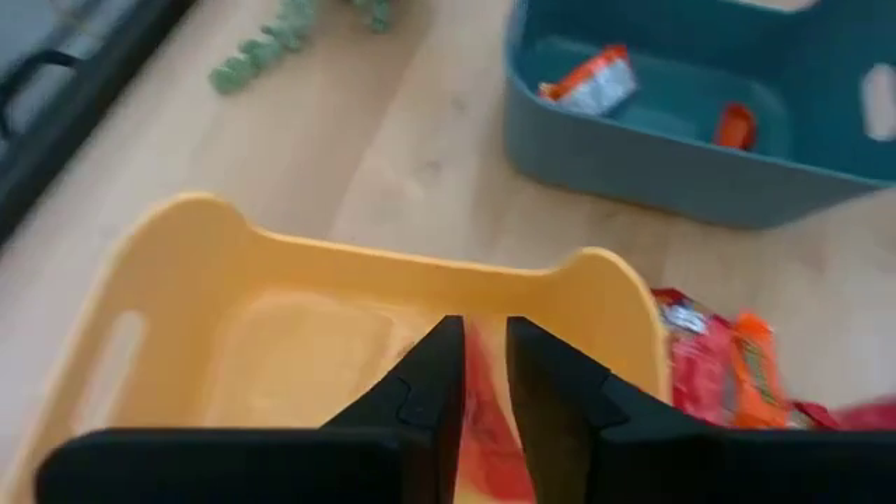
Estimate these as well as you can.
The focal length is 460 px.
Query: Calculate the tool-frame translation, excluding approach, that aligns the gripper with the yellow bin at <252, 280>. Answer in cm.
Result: Go 11.1 centimetres to the left and 3.3 centimetres down.
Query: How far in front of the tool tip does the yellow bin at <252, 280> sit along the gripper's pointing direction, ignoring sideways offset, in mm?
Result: 113 millimetres more.
